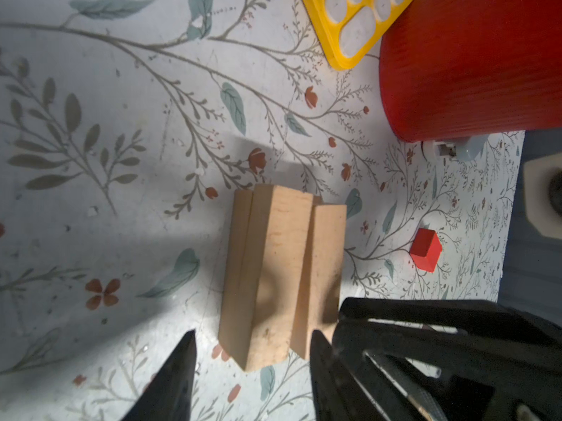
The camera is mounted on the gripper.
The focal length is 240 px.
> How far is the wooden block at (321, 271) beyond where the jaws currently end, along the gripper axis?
1.3 inches
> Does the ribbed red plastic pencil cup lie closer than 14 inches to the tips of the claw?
yes
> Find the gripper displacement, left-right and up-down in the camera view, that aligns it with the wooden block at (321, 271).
right: 1.4 inches, up: 0.3 inches
